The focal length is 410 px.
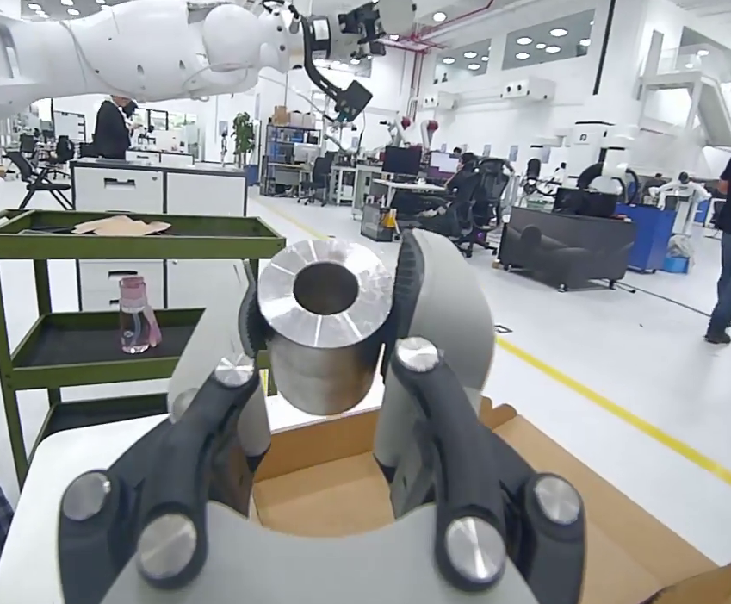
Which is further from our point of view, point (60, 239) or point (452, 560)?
point (60, 239)

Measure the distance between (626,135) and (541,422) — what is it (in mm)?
2573

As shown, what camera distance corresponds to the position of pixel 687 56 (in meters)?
3.937

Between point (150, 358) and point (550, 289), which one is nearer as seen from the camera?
point (150, 358)

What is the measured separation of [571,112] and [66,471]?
5459 millimetres

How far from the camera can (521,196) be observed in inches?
162.39

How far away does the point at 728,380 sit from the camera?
82.79 inches

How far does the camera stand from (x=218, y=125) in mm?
5420

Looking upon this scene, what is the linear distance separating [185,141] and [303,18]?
5.632 meters

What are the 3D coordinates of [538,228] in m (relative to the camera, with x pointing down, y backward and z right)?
(-0.615, -3.458, 1.448)

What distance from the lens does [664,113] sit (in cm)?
403.8

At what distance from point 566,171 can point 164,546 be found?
4199 mm

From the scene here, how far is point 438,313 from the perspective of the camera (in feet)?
0.334

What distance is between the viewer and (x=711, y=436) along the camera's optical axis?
65.21 inches

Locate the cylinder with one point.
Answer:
[324, 333]

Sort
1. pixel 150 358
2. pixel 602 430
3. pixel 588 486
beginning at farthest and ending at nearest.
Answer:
1. pixel 602 430
2. pixel 150 358
3. pixel 588 486

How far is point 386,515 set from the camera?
48.8 centimetres

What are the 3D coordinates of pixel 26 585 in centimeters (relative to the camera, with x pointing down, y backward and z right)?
(26.9, -36.8, -31.8)
